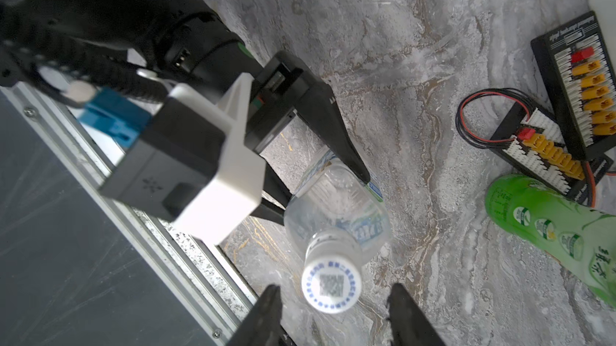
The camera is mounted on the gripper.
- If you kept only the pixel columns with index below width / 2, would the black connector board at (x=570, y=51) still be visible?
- No
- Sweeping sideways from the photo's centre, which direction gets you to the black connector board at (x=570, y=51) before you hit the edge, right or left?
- Right
